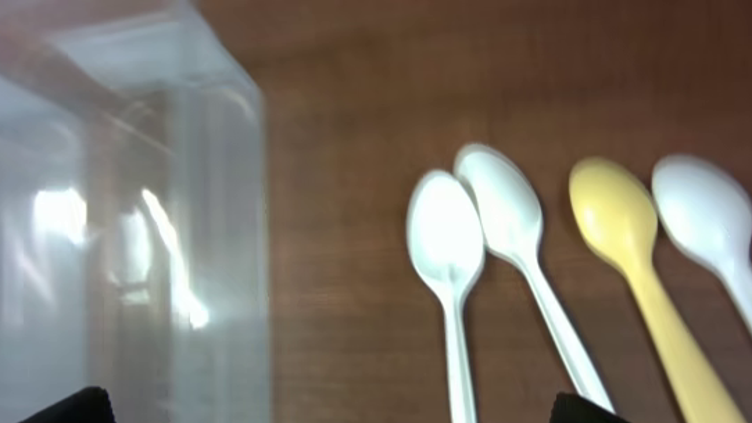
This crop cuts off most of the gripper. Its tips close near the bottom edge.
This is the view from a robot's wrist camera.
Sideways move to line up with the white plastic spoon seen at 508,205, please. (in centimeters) It comes to 9.2 centimeters to the right.
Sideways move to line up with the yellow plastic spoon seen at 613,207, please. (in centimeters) It comes to 13.8 centimeters to the right.
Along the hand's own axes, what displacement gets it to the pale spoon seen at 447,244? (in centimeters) Shift 6.1 centimeters to the right, 2.6 centimeters down and 14.7 centimeters forward.
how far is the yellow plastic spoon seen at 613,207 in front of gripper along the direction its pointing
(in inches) 5.4 inches in the pointing direction.
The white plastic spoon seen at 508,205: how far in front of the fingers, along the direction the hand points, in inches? Something like 5.9 inches.
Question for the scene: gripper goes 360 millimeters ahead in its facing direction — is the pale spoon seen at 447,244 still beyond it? No
